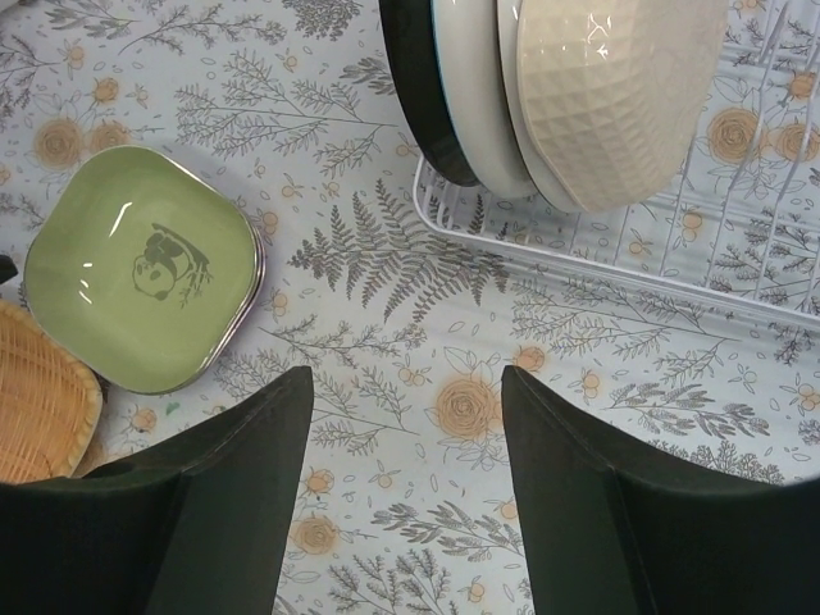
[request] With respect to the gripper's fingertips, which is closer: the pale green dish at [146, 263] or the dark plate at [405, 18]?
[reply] The dark plate
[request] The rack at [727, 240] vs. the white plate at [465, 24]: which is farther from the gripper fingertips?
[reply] The rack
